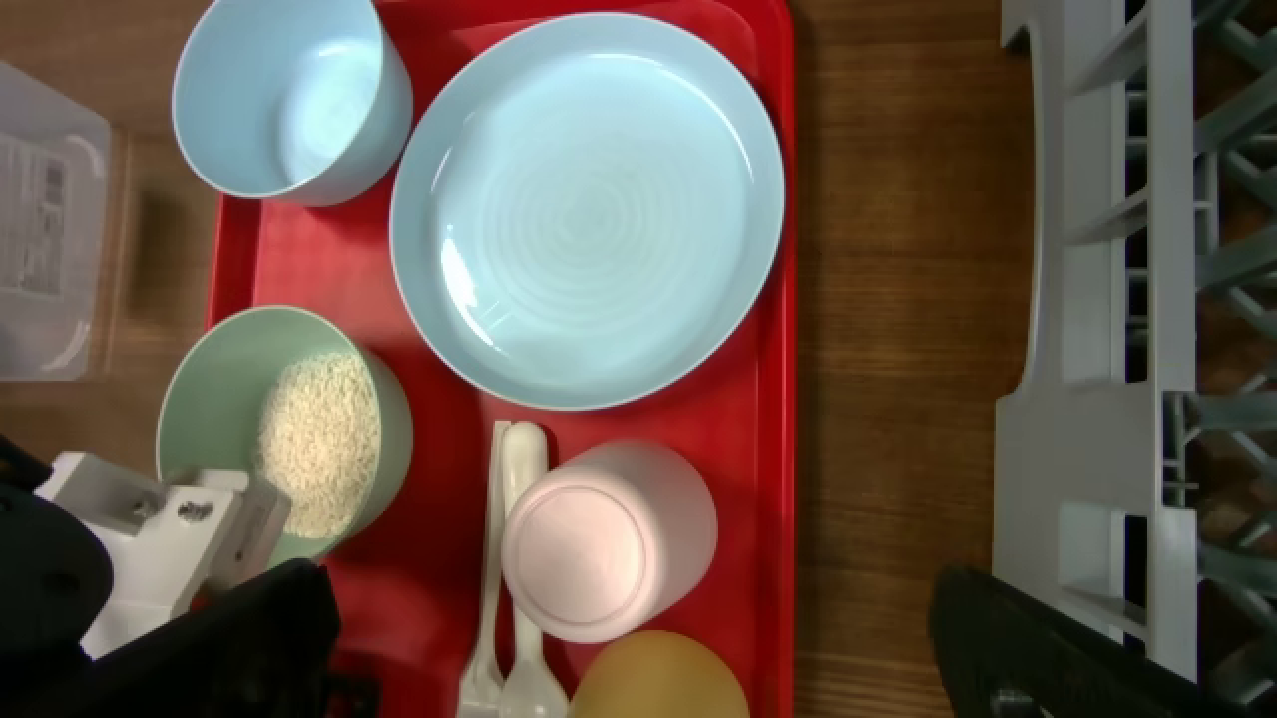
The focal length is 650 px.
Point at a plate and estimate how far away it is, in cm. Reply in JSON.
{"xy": [587, 206], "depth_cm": 31.1}
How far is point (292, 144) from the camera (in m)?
0.35
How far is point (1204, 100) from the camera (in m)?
0.26
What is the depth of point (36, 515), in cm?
16.8
